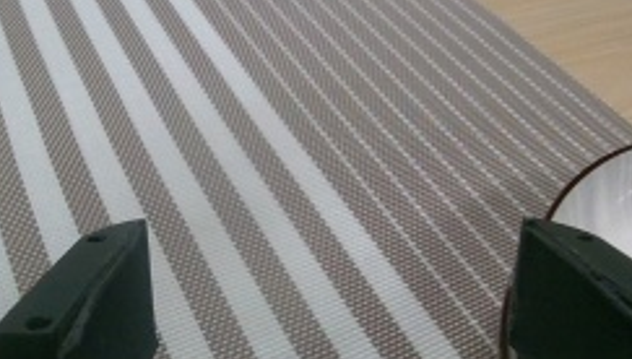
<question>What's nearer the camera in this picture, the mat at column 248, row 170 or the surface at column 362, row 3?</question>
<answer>The mat at column 248, row 170</answer>
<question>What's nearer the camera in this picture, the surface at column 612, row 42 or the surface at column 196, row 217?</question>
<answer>The surface at column 196, row 217</answer>
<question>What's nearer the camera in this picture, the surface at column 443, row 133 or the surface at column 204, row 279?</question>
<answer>The surface at column 204, row 279</answer>
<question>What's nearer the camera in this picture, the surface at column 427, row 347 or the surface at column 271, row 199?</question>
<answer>The surface at column 427, row 347</answer>
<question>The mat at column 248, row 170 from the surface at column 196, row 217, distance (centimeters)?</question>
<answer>3.0 cm</answer>
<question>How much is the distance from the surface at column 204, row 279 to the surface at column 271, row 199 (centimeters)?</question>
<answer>4.2 cm</answer>
